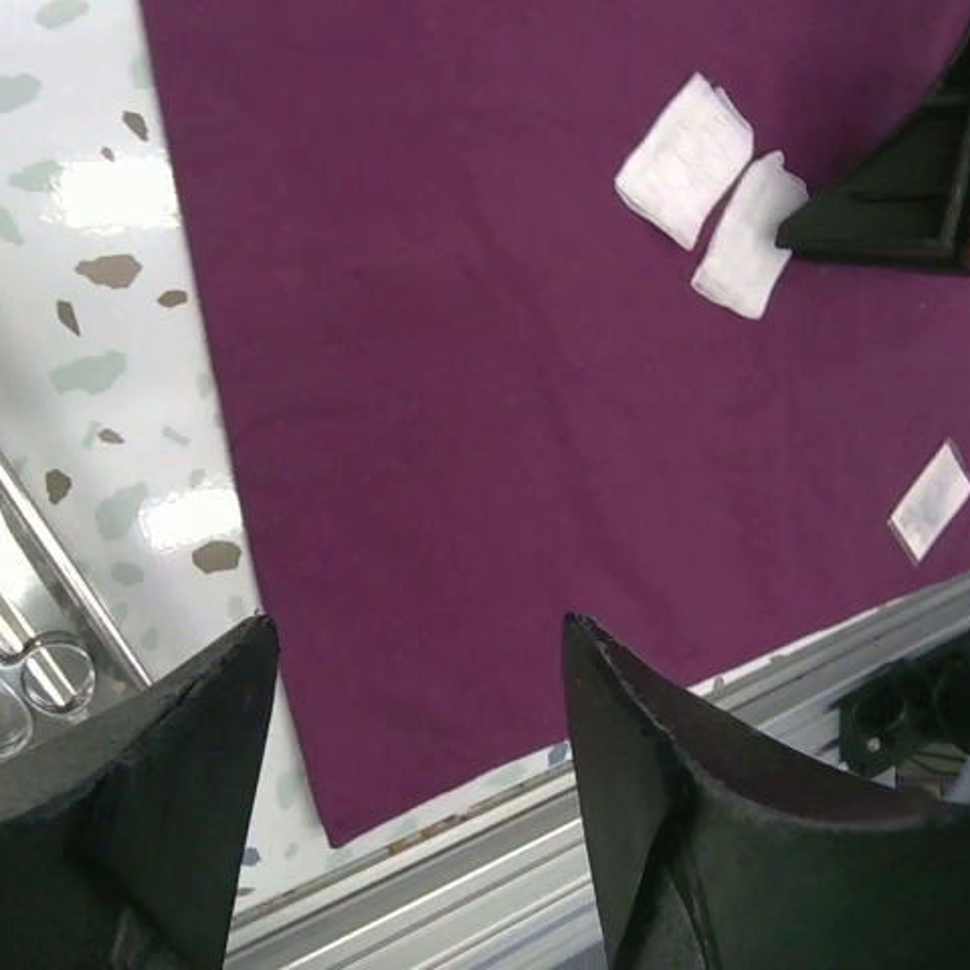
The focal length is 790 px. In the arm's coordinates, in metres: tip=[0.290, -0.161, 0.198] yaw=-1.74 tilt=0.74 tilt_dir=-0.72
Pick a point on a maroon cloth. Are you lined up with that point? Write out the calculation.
Maroon cloth: pixel (498, 425)
Spot straight below the gripper: (236, 459)
Error right in the image: about 0.117 m
Error up in the image: about 0.007 m
Image right, in the arm's axes = (cos(yaw), sin(yaw)) = (cos(-1.74), sin(-1.74)) = (-0.168, -0.986)
Image up, in the arm's axes = (-sin(yaw), cos(yaw)) = (0.986, -0.168)
Move = error right * image right + error up * image up = 0.117 * (-0.168, -0.986) + 0.007 * (0.986, -0.168) = (-0.013, -0.117) m
New position = tip + move = (0.290, -0.161) + (-0.013, -0.117) = (0.277, -0.278) m
Length of the move = sqrt((-0.013)^2 + (-0.117)^2) = 0.118 m
Lined up (within 0.02 m)? 0.118 >= 0.02, so no
